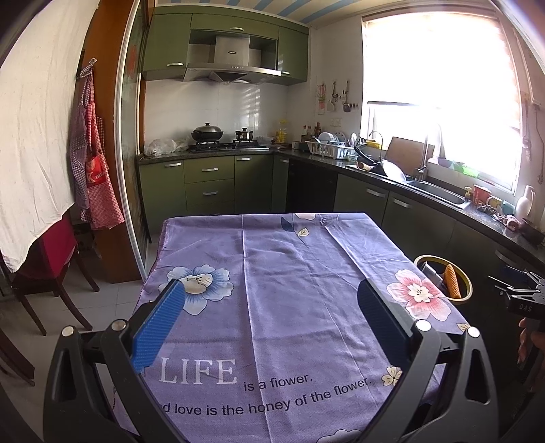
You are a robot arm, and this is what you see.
<question>Tell me the distance from the viewpoint to pixel (x=361, y=220).</question>
<answer>0.63 metres</answer>
<question>What is the distance between pixel (x=207, y=84) and pixel (x=361, y=220), measured point to point?</question>
<answer>2.16 metres</answer>
<question>How far back from the lens is pixel (x=207, y=84)?</question>
<answer>1.85 metres</answer>
<question>How far is it from pixel (x=184, y=329) over to pixel (x=211, y=107)?</question>
<answer>2.27 metres</answer>
<question>Give the depth of pixel (x=184, y=329) relative to the camera.</question>
<answer>0.27 metres</answer>
<question>What's the distance from my viewpoint to pixel (x=199, y=310)?</question>
<answer>0.31 metres</answer>
<question>How far away from the viewer does pixel (x=142, y=134) sit?</question>
<answer>1.67 metres</answer>
<question>Could you estimate how far pixel (x=211, y=107) is from the camera?</question>
<answer>1.97 metres</answer>
